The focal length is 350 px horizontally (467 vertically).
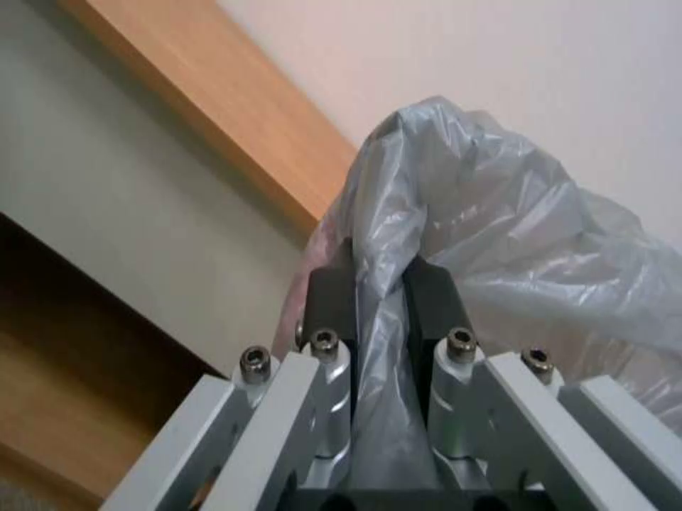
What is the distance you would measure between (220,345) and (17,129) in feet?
0.639

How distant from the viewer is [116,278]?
0.291m

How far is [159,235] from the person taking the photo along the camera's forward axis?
0.278m

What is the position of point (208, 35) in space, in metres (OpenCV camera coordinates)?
(-0.145, -0.178, 0.370)

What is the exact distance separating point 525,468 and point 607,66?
2.194 feet

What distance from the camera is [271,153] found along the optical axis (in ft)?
0.937

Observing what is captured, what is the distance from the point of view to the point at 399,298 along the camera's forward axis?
0.116 m

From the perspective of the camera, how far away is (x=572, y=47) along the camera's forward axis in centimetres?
54.0

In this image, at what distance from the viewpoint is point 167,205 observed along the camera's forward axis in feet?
0.884

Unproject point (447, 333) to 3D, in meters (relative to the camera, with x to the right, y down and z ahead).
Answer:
(0.030, 0.017, 0.100)

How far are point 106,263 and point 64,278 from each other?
1.110 ft

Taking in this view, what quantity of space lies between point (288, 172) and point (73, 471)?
38.6cm

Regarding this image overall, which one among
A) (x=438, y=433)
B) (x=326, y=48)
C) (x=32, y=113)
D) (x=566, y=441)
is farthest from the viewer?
(x=326, y=48)

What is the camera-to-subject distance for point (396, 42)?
53.5 cm

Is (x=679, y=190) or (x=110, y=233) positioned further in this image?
(x=679, y=190)

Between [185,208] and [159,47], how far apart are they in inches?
3.53

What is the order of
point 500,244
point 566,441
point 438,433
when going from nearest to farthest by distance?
1. point 566,441
2. point 438,433
3. point 500,244

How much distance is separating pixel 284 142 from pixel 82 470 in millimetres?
387

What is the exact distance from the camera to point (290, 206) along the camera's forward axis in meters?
0.264

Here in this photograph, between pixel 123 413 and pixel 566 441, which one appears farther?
pixel 123 413

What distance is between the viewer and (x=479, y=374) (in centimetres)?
8.5

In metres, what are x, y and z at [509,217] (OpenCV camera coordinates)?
(0.068, -0.011, 0.140)
